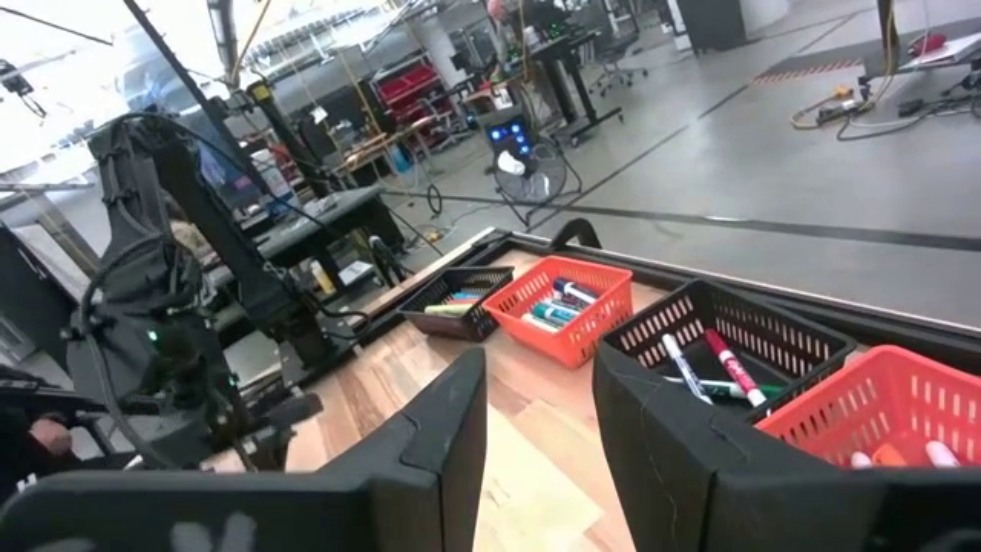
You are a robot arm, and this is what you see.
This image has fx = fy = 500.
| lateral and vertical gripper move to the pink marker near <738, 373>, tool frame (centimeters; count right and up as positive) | [17.4, -14.2] |
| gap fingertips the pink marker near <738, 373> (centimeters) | 32.0 |
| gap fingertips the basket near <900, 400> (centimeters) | 29.6 |
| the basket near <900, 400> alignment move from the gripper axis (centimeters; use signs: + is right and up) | [22.8, -11.3] |
